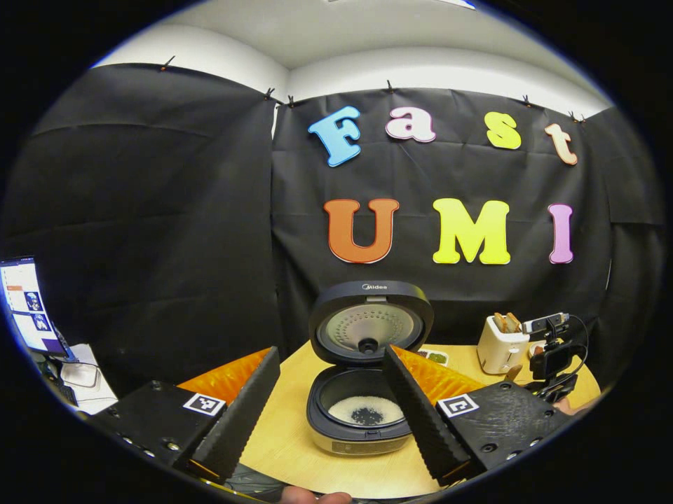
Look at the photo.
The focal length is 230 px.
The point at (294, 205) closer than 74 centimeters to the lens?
No.
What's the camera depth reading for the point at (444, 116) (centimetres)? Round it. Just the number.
74
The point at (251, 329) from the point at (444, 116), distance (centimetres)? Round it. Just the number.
140
